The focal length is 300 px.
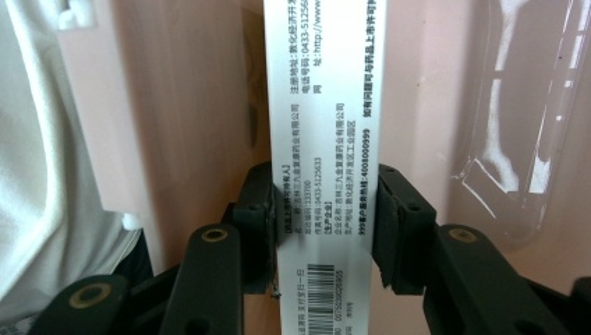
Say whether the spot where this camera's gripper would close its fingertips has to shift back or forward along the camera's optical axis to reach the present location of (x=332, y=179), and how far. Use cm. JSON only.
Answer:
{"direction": "back", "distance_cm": 3.5}

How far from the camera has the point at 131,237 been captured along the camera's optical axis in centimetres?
26.9

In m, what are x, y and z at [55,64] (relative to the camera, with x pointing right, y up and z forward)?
(-0.130, 0.055, 0.163)

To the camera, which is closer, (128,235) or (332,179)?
(332,179)

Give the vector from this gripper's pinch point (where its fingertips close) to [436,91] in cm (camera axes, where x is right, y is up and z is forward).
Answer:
(6.6, 4.6, 4.6)

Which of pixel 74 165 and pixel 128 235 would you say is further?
pixel 128 235

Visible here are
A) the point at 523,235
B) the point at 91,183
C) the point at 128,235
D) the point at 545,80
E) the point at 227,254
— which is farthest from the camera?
the point at 128,235

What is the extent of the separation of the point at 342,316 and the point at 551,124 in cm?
14.8

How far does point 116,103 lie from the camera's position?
52 mm

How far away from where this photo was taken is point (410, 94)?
6.32 inches

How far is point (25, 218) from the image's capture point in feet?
0.577

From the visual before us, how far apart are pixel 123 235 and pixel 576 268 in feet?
1.036

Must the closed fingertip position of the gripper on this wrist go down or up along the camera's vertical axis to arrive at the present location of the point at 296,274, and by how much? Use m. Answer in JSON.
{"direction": "down", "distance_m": 0.025}

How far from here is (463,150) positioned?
165mm

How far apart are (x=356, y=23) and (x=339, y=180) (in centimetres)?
3.7

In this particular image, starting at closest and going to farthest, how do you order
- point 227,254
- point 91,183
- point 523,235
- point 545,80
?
point 227,254 → point 545,80 → point 523,235 → point 91,183

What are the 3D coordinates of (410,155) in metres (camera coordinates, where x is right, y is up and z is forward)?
(0.065, 0.006, 0.169)

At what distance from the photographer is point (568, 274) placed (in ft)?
0.576

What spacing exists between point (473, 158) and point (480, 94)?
0.034 m

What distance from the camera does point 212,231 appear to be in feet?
0.226

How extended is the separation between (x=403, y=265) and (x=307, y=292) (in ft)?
0.104

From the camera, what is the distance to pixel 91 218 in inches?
8.23

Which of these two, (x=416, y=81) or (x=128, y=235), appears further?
(x=128, y=235)

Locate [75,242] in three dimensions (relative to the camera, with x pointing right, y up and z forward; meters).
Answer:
(-0.151, -0.052, 0.207)

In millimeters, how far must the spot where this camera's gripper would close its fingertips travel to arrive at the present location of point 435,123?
89

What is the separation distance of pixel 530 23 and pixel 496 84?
3.0 cm

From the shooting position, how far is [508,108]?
0.510ft
